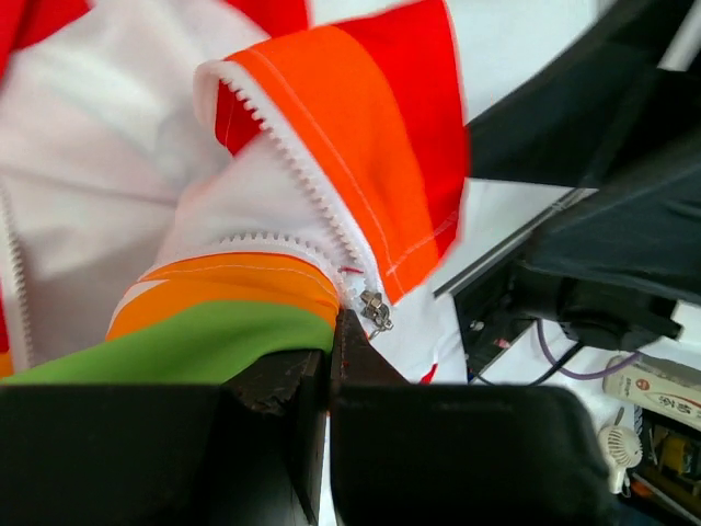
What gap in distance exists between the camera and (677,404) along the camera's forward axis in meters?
0.610

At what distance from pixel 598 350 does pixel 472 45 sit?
19.64 inches

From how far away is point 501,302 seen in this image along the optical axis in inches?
17.94

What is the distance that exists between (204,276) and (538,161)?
0.437ft

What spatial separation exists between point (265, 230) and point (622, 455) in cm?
78.9

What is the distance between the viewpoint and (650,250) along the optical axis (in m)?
0.116

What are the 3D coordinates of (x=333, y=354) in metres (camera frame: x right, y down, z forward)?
(-0.004, 0.021, 0.102)

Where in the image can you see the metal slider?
(377, 311)

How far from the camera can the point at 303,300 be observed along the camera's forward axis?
0.117 meters

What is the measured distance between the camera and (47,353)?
0.223 metres

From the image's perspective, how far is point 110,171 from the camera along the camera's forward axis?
22.6cm

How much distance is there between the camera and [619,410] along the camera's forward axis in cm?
75.5

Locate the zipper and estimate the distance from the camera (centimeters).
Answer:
(295, 141), 12.1 centimeters

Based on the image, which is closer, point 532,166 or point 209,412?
point 209,412

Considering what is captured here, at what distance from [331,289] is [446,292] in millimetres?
299

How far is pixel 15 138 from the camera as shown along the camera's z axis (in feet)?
0.655

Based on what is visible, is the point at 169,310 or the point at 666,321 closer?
the point at 169,310

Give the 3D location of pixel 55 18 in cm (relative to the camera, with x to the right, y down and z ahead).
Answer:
(-13.7, -11.6, 19.8)

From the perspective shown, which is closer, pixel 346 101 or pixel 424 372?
pixel 346 101
